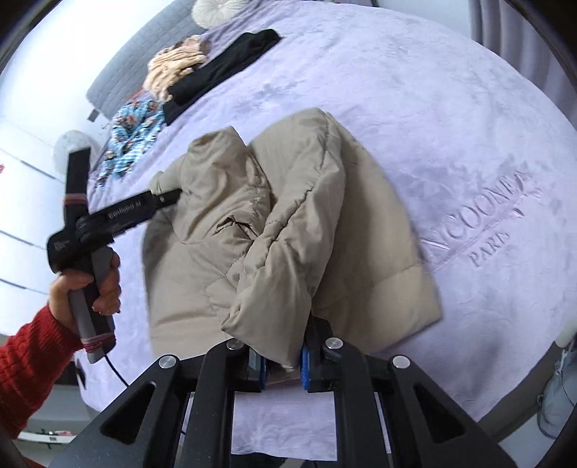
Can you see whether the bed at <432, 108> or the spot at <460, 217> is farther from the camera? the bed at <432, 108>
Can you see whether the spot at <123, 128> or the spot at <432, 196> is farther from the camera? the spot at <123, 128>
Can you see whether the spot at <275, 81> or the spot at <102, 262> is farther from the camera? the spot at <275, 81>
